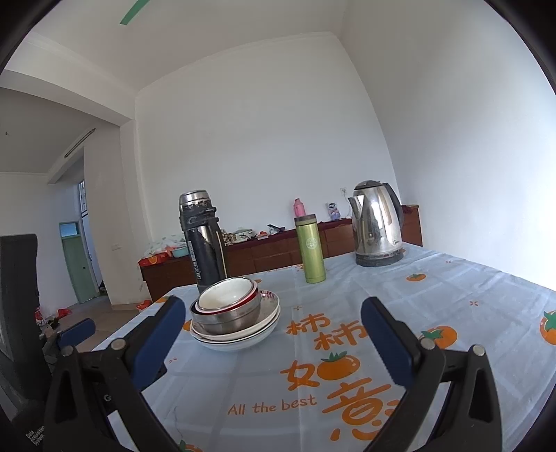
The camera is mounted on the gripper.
<question>Locate the tall black thermos with one point.</question>
<answer>(x=203, y=240)</answer>
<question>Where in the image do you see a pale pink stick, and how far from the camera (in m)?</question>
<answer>I don't see a pale pink stick.</answer>
<question>Does this frame include the white bowl?</question>
<answer>Yes.</answer>
<question>Calculate the distance from point (x=212, y=105) to point (x=357, y=350). Reply in plain English.</question>
<answer>Around 3.195 m, point to point.</answer>
<question>Find the depth of the steel kettle. Reply in plain English.</question>
<answer>It's 0.562 m away.</answer>
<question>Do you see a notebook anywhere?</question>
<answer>No.</answer>
<question>How far is point (x=203, y=109) to the steel bowl at (x=229, y=317)? Reply in plain English.</question>
<answer>Just about 3.118 m.</answer>
<question>Compute the depth of point (x=434, y=144) in camera coordinates. Reply in plain English.</question>
<answer>About 1.422 m from the camera.</answer>
